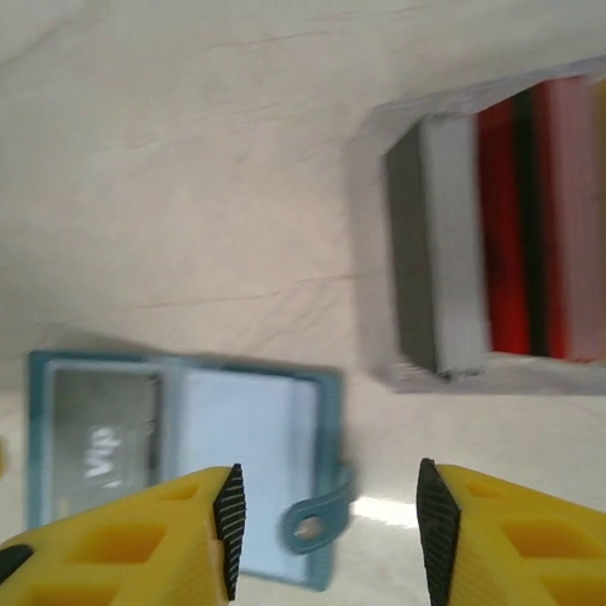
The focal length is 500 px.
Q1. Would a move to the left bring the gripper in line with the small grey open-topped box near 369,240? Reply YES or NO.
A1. NO

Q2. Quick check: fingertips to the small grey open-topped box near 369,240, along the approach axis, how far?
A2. The forward distance from the fingertips along the gripper's axis to the small grey open-topped box near 369,240 is 0.146 meters.

